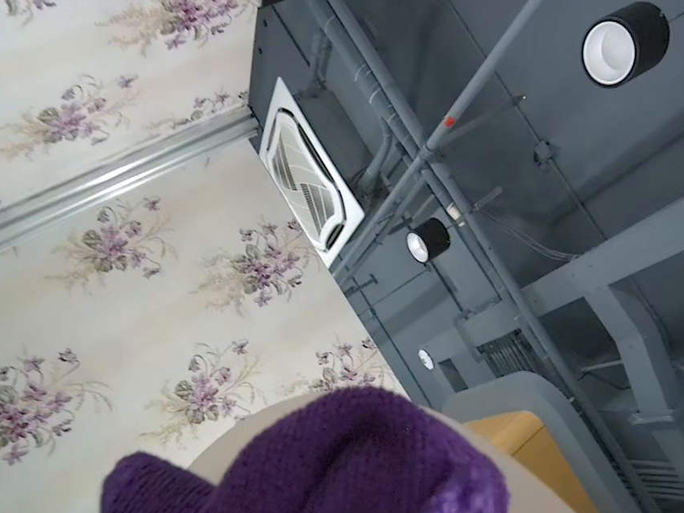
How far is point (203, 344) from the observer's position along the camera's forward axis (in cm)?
78.6

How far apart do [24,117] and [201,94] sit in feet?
0.773

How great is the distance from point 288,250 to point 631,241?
177.8 cm

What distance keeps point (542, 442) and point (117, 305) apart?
89.00 inches

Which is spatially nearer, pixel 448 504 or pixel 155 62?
pixel 448 504

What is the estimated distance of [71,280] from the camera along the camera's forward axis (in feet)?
2.510

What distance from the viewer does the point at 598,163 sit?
281.1cm

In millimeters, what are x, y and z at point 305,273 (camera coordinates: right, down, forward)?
(-55, 28, 864)

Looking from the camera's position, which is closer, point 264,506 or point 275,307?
point 264,506

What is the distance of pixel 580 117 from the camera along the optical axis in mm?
2800

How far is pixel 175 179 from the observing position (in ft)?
2.791

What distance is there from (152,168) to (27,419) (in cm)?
36.1

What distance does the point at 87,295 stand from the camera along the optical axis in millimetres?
764

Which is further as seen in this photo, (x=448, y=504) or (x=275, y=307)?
(x=275, y=307)

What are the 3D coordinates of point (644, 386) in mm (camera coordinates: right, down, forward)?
(1343, 542, 2294)

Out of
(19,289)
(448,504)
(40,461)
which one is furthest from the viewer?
(19,289)

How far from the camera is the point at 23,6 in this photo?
53.1cm

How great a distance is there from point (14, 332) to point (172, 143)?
12.81 inches

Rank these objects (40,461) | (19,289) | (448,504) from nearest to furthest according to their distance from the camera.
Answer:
(448,504)
(40,461)
(19,289)

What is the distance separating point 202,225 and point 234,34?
0.850 feet

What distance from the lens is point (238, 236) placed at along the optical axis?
0.852 metres

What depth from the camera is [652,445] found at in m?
2.444

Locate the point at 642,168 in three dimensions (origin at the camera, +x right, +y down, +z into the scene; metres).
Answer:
(1.474, -0.393, 2.614)
